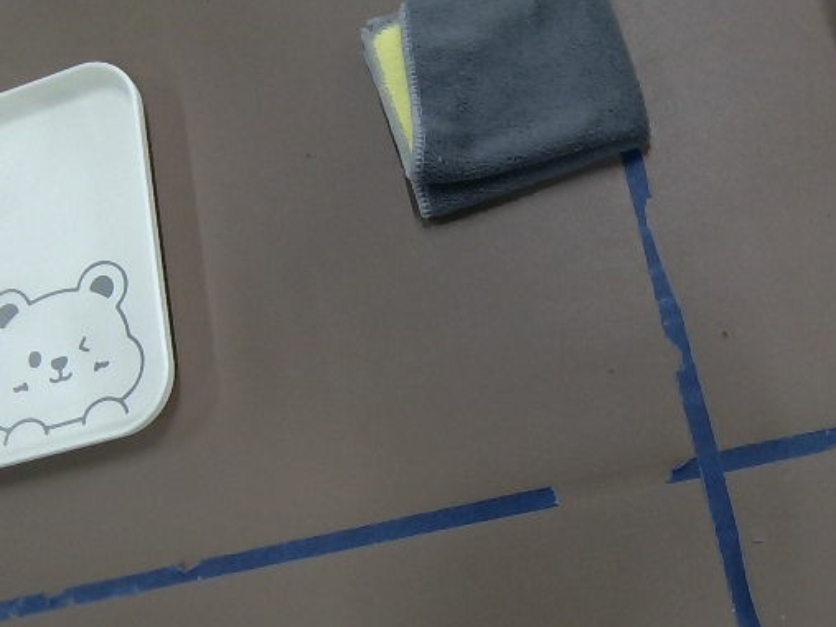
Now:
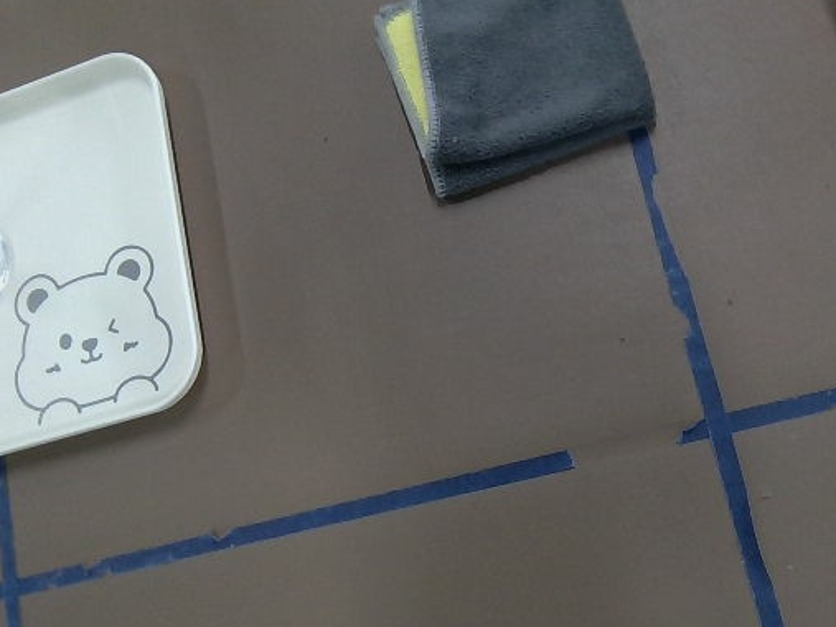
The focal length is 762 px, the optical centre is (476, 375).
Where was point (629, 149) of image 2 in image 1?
[621, 172]
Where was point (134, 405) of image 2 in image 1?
[103, 428]
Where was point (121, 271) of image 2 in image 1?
[94, 287]
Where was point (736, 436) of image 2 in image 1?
[728, 476]
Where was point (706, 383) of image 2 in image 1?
[698, 419]
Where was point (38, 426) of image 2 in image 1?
[4, 447]
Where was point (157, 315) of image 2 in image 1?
[129, 335]
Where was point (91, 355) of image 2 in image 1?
[60, 374]
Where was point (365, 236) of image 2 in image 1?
[346, 257]
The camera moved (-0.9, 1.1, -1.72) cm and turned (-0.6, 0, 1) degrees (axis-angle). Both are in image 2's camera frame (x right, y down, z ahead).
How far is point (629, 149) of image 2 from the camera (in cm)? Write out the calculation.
Same point in image 1: (621, 172)
Lens distortion: small
Corrected for the turn = (621, 172) rotated by (0.6, 0, -1) degrees = (618, 161)
Parallax in y = 161 − 149 = 12 px
Pixels from centre = 161 − 375 = -214 px
Depth = (focal length × move down − pixels from centre × move ahead) / parallax = (762 × 1.1 − (-214) × (-1.72)) / 12 = (838.2 − 368.08) / 12 = 470.12 / 12 = 39.2 cm
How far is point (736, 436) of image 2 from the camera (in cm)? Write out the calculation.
Same point in image 1: (728, 476)
Lens distortion: small
Corrected for the turn = (728, 476) rotated by (0.6, 0, -1) degrees = (729, 463)
Parallax in y = 463 − 436 = 27 px
Pixels from centre = 463 − 375 = 88 px
Depth = (focal length × move down − pixels from centre × move ahead) / parallax = (762 × 1.1 − 88 × (-1.72)) / 27 = (838.2 − (-151.36)) / 27 = 989.56 / 27 = 36.7 cm
